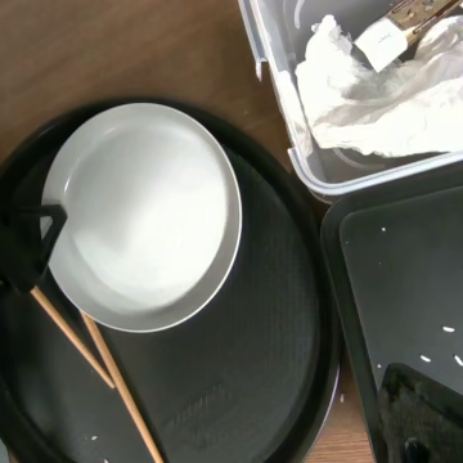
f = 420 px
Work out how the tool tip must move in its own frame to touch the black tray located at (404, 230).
right by 0.150 m; down by 0.045 m; forward by 0.184 m
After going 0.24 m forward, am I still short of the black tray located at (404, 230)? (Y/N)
N
